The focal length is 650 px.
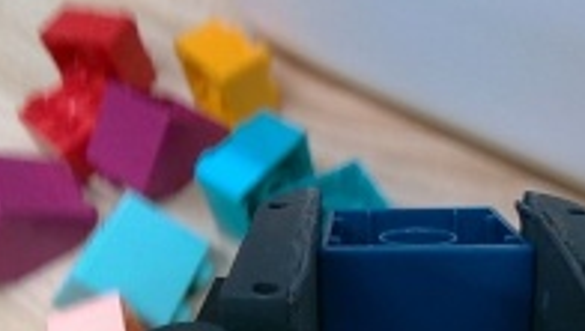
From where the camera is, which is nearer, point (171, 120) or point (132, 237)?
point (132, 237)

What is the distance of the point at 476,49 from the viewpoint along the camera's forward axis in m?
0.185

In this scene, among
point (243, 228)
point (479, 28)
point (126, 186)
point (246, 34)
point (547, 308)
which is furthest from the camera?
point (246, 34)

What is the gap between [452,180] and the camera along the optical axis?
8.58 inches

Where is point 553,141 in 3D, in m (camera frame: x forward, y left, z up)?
(0.188, -0.078, 0.007)

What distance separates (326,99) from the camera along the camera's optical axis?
25.6 centimetres

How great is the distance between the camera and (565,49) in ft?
0.535

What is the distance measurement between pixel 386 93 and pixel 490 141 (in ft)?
0.140

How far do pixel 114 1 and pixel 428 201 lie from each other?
19.3cm

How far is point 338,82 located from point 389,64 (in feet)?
0.152

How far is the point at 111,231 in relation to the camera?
0.620ft

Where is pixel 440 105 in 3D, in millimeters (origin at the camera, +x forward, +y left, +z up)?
(215, -50, 20)

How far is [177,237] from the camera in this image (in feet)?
0.647

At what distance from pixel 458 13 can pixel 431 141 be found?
0.061 m

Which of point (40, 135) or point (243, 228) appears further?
point (40, 135)

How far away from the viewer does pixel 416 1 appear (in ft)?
0.621

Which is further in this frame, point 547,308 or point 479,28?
point 479,28

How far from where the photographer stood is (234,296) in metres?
0.075

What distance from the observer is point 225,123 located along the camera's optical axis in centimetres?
24.8

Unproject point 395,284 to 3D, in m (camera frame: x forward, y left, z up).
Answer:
(0.092, -0.015, -0.017)

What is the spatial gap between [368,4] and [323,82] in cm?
6.2

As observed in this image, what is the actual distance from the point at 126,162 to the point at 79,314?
0.069 m

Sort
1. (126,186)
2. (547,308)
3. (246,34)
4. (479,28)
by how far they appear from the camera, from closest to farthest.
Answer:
1. (547,308)
2. (479,28)
3. (126,186)
4. (246,34)
